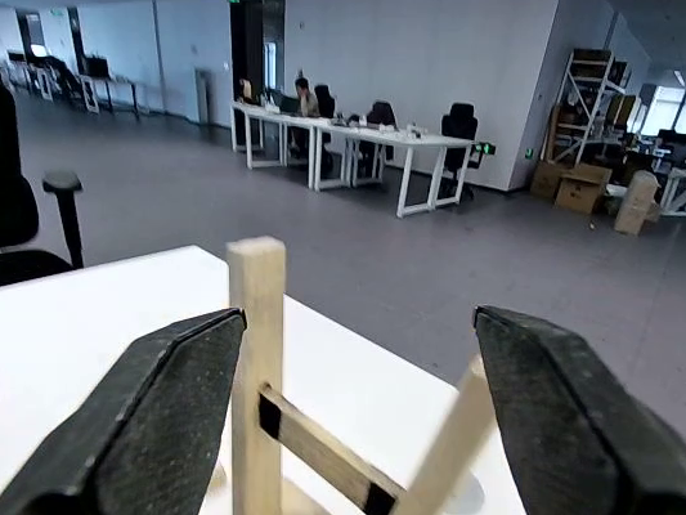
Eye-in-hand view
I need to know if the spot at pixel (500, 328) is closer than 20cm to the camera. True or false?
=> true
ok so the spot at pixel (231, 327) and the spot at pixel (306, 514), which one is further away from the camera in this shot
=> the spot at pixel (306, 514)
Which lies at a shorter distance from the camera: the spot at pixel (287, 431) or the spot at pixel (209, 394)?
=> the spot at pixel (209, 394)
